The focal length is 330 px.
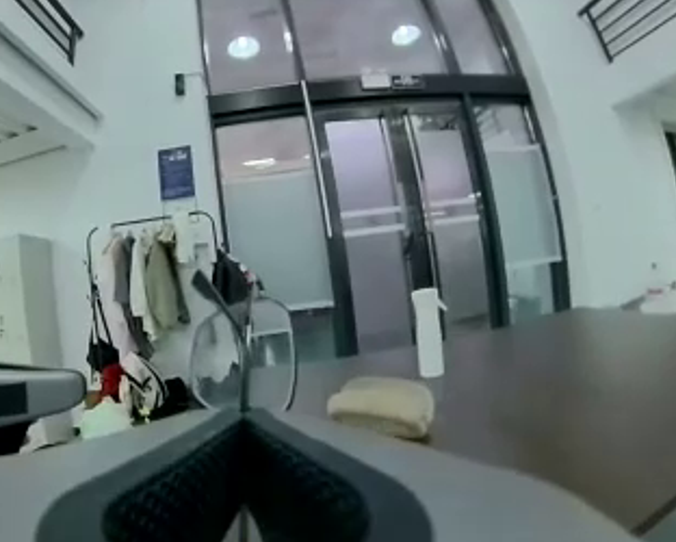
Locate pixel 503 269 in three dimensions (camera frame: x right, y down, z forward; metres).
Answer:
(1.587, 0.001, 3.144)

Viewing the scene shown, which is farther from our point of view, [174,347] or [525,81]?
[525,81]

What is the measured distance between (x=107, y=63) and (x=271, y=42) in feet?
5.424

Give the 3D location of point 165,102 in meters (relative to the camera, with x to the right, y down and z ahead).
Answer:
(-1.411, -1.466, 2.318)

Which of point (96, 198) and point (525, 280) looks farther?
point (525, 280)

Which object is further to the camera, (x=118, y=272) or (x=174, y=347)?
(x=174, y=347)

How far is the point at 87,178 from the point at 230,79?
1.662 m

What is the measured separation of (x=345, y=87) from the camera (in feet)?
9.435

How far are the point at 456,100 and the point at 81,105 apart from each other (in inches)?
139.45

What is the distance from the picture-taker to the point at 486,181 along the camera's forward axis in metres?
3.132

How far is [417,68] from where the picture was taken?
3109mm

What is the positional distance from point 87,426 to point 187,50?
3.110m

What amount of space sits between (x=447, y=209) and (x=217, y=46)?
2759 millimetres

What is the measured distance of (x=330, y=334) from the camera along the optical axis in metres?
2.971

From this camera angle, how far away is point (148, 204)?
2288 millimetres

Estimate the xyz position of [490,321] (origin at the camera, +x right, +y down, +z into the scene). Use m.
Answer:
(1.498, 0.494, 3.225)

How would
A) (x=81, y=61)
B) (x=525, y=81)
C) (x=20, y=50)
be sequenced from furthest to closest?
(x=525, y=81), (x=81, y=61), (x=20, y=50)

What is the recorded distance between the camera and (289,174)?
286.4 cm

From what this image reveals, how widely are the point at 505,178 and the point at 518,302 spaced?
1216 millimetres

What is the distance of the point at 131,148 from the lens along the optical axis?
2.255 meters

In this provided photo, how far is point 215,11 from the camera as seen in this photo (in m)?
2.687

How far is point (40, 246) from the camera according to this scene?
1955mm

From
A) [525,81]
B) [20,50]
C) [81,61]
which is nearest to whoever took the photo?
[20,50]
